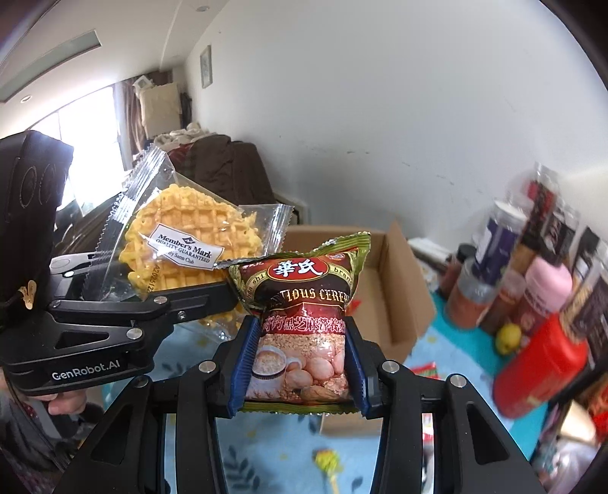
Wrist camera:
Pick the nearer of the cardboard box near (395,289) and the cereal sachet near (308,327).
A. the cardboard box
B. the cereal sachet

B.

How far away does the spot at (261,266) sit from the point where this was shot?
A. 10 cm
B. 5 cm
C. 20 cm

A.

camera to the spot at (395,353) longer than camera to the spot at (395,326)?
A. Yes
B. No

B.

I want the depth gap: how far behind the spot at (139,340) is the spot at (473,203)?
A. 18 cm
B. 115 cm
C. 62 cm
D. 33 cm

D.

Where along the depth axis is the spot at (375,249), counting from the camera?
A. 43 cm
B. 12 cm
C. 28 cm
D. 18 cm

A.

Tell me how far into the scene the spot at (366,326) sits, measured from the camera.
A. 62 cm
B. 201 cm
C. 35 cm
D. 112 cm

C.

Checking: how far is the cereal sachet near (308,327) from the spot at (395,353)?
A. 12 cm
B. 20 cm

B.

